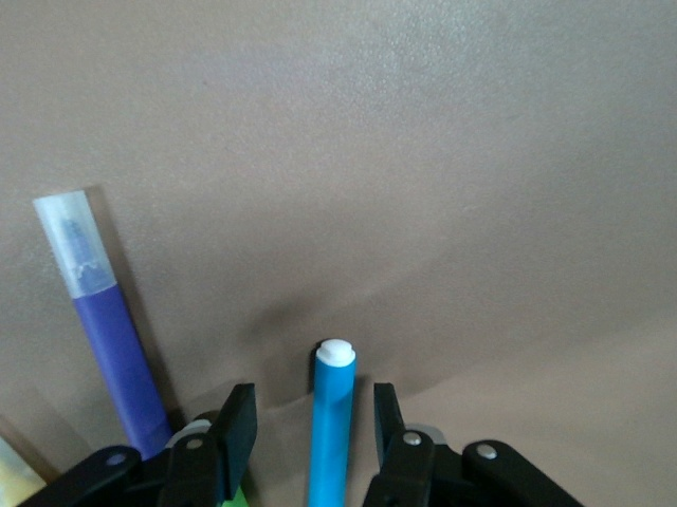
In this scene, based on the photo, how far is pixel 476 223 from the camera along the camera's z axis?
0.159 m

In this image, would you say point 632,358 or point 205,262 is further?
point 632,358

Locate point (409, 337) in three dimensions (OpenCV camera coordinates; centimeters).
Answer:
(2.8, 3.4, 16.8)

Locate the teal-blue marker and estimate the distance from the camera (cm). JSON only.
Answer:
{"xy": [332, 421], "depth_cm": 15.9}

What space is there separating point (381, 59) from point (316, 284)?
85 mm

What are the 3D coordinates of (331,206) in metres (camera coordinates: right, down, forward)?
(-0.003, -0.018, 0.153)

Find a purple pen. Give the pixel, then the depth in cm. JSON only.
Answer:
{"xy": [107, 327], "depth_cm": 14.4}

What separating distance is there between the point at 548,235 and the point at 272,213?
109mm

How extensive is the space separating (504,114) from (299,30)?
0.079 m

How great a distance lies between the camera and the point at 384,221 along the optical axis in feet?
0.511

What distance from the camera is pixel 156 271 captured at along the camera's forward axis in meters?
0.153

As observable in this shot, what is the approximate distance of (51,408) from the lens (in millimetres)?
162

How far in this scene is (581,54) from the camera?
0.148 metres

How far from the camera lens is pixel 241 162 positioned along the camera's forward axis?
5.78 inches

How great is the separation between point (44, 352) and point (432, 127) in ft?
0.558

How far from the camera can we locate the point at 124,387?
0.148 meters

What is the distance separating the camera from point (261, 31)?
0.138m

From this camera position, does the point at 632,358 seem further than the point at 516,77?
Yes
